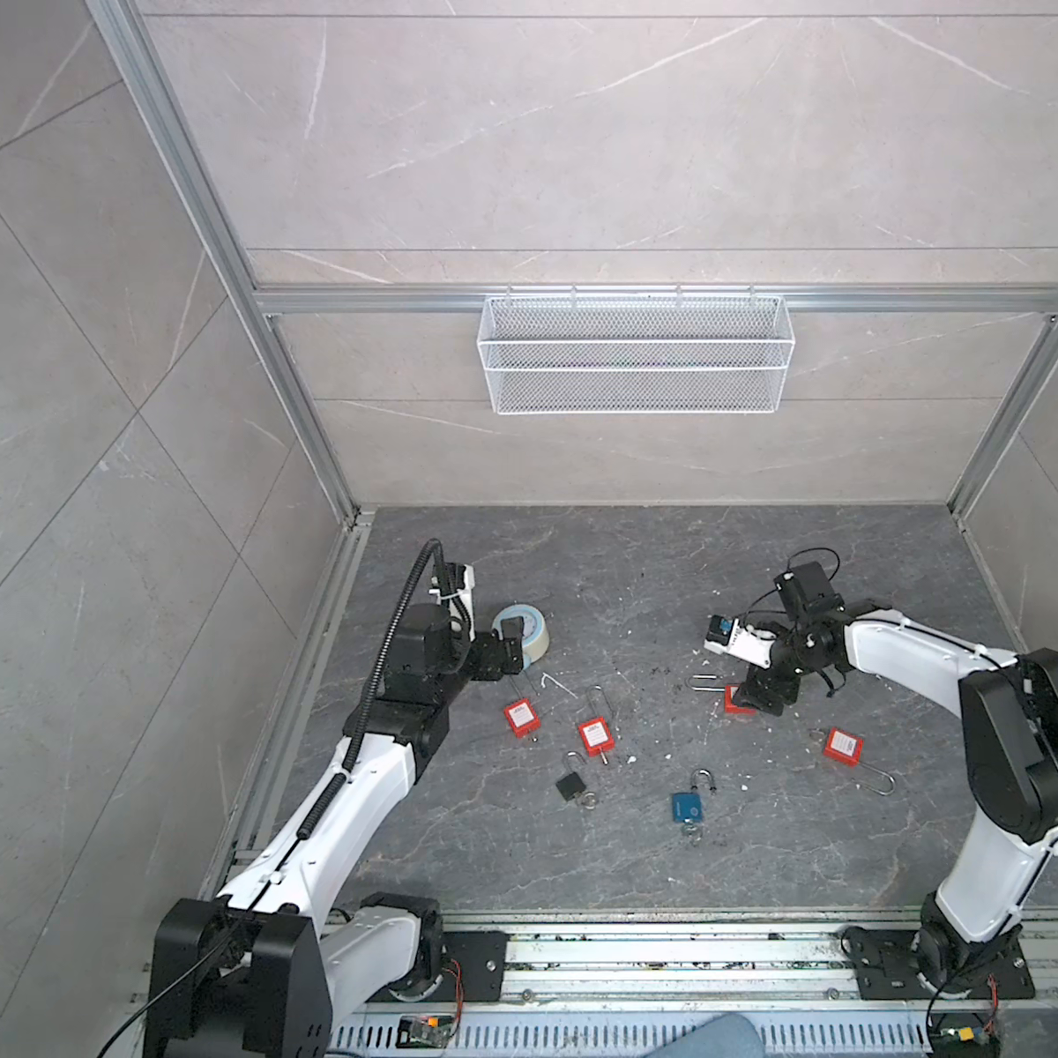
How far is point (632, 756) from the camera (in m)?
0.919
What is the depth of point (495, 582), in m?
1.125
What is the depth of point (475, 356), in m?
0.873
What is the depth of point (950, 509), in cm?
125.9
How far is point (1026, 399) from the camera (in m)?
1.058
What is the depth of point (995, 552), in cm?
118.5
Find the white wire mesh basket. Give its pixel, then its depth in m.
(740, 353), 0.919 m
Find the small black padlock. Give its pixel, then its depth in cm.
(571, 785), 89.3 cm
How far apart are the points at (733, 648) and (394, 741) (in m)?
0.456
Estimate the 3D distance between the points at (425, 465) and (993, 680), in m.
1.002
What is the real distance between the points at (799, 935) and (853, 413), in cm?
80.3
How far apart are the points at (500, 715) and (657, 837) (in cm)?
28.6
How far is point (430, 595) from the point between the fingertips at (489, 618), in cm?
13.4
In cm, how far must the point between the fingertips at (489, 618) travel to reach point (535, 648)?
14.7
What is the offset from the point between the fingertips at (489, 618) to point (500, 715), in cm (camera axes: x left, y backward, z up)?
0.5, -9.9, -15.3
